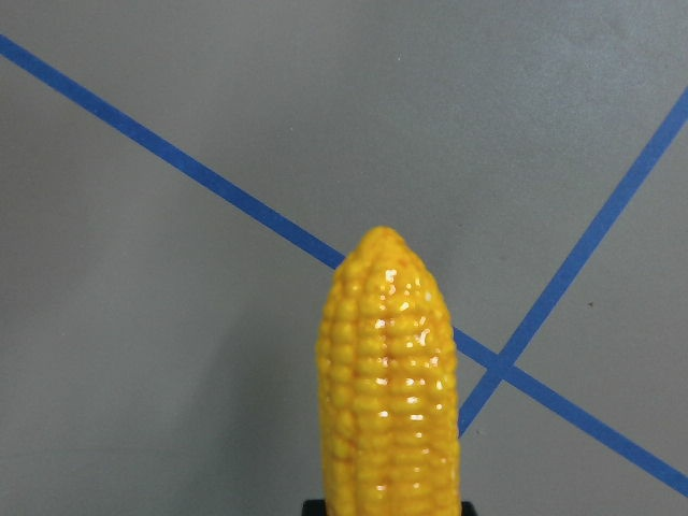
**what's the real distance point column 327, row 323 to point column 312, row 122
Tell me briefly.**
Straight line: 16.4 cm.

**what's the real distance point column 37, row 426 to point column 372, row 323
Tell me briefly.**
Straight line: 27.1 cm.

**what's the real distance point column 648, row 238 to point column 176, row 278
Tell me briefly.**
Straight line: 26.6 cm.

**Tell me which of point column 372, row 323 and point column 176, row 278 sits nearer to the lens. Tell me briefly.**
Point column 372, row 323, by the look of it.

